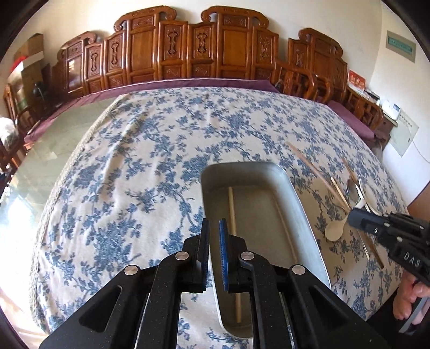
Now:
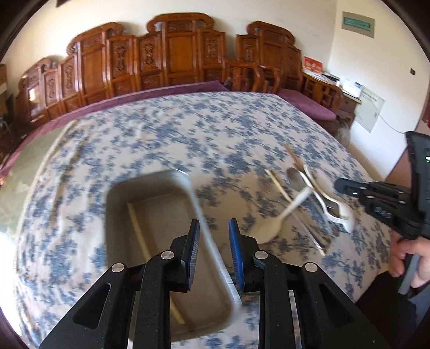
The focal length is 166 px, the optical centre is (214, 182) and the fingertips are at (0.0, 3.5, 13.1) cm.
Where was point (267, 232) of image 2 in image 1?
[335, 233]
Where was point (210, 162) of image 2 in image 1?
[285, 160]
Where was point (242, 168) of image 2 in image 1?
[312, 172]
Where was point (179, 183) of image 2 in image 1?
[271, 176]
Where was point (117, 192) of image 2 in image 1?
[205, 174]
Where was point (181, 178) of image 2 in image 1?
[276, 172]
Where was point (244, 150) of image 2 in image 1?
[311, 156]
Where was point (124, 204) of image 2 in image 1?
[211, 189]
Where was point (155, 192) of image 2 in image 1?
[243, 182]
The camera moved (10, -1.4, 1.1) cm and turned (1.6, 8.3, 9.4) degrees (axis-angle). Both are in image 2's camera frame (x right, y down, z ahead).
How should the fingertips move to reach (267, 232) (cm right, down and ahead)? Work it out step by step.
In image 1: (335, 233)
Lens distortion: too large to triangulate
Depth: about 23.1 cm
Right of the camera: about 7.8 cm
Down from the camera: about 7.4 cm
Offset = (right, down, depth) - fingertips = (7.8, 7.4, 23.1) - (0.0, 3.5, 13.1) = (7.8, 3.9, 10.0) cm
If I closed now, would that point be between the fingertips? no
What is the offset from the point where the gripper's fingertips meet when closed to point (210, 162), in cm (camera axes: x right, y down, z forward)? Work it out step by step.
In image 1: (285, 160)
Lens distortion: too large to triangulate
Depth: about 32.8 cm
Right of the camera: about -1.0 cm
Down from the camera: about -4.1 cm
Offset = (right, down, depth) - fingertips = (-1.0, -4.1, 32.8) - (0.0, 3.5, 13.1) = (-1.0, -7.6, 19.7) cm
If I closed now, would that point be between the fingertips? no
